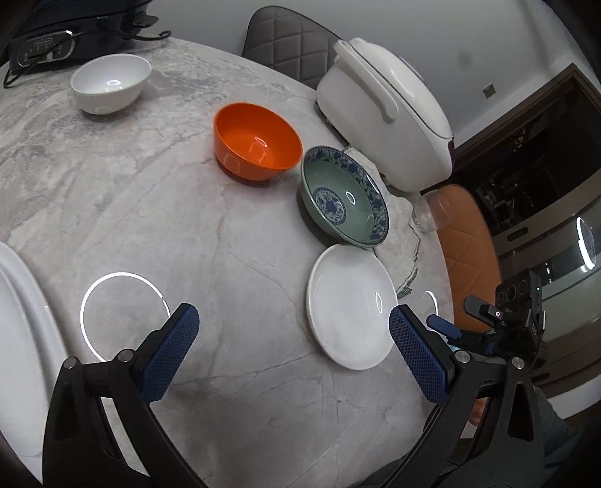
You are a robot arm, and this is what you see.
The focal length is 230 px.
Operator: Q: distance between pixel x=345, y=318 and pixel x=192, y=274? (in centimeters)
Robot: 18.1
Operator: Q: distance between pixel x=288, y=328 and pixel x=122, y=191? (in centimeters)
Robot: 21.5
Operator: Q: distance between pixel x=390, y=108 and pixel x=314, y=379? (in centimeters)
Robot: 39.1
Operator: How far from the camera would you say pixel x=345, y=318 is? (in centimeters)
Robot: 26.4
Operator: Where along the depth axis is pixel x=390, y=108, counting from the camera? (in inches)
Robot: 11.9
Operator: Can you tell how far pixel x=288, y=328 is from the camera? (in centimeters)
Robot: 22.1
